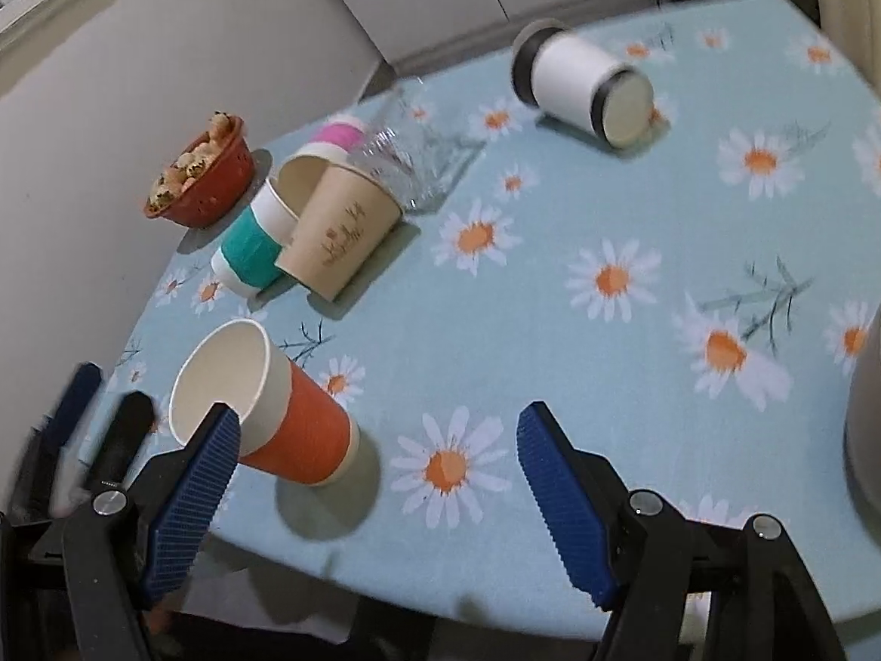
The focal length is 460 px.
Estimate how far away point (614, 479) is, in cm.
8.1
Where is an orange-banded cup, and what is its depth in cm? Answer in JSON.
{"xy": [298, 434], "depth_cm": 21.7}
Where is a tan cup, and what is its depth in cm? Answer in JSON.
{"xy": [349, 213], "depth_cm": 31.8}
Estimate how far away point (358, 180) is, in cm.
31.7
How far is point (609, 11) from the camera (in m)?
1.14
